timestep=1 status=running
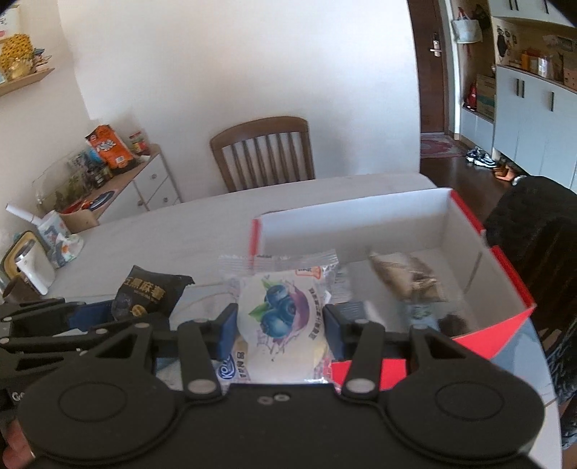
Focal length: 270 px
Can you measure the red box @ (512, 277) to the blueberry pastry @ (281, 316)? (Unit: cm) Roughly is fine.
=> Roughly 24 centimetres
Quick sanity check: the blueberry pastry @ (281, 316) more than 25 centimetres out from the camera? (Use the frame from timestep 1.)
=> No
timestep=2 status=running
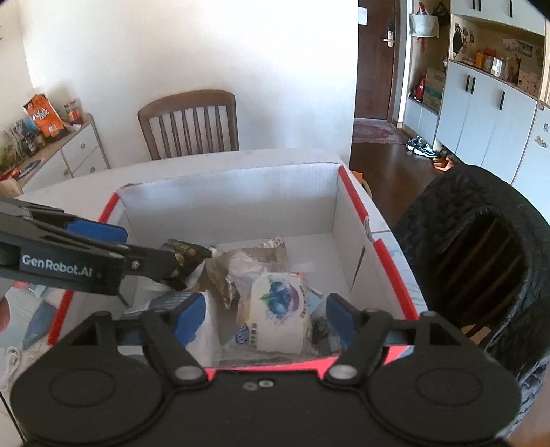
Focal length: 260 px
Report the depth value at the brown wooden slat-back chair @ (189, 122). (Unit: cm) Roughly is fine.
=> Roughly 110 centimetres
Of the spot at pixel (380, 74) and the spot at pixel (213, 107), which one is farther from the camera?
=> The spot at pixel (380, 74)
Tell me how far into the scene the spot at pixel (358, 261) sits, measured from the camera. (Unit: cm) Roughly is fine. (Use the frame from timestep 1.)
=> Roughly 40 centimetres
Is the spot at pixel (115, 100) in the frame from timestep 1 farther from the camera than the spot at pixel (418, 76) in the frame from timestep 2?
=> No
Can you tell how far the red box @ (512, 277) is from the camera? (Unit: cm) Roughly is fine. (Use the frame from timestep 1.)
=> Roughly 19 centimetres
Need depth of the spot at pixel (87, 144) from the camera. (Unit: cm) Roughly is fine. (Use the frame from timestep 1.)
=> Roughly 102 centimetres
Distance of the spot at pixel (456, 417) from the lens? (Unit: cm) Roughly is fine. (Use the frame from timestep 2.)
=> Roughly 3 centimetres
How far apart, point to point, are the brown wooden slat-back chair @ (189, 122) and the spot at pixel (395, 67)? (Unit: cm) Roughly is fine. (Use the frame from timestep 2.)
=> Roughly 252 centimetres
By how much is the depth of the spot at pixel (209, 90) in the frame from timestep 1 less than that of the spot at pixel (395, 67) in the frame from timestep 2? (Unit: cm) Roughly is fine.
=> 130 centimetres
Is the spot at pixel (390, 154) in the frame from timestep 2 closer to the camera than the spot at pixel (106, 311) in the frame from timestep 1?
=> No
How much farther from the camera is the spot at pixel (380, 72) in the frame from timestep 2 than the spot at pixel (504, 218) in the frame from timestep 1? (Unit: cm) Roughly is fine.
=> 188 centimetres
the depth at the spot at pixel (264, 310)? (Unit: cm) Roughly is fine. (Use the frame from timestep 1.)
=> Roughly 13 centimetres
